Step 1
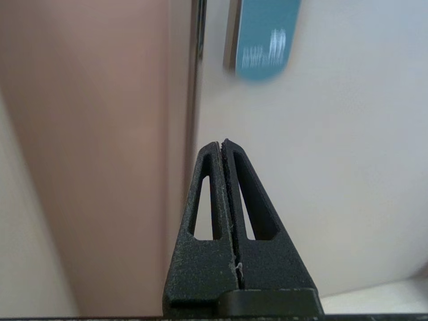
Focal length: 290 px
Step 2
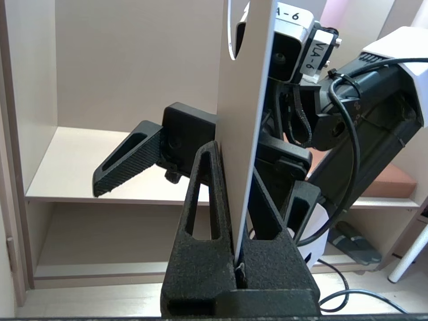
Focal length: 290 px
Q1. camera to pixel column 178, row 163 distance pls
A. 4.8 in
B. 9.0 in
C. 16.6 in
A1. B

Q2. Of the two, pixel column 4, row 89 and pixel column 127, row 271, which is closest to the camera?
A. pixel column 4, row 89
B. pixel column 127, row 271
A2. A

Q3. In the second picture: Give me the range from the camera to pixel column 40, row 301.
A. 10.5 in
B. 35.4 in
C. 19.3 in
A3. B

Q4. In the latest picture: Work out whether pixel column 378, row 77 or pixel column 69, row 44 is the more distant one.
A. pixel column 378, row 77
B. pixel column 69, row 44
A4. B

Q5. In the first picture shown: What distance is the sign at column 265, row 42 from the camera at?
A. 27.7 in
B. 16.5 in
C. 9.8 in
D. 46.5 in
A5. B

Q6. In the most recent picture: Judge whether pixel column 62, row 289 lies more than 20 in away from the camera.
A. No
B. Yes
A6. B

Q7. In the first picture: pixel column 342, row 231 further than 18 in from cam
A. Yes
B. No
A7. A

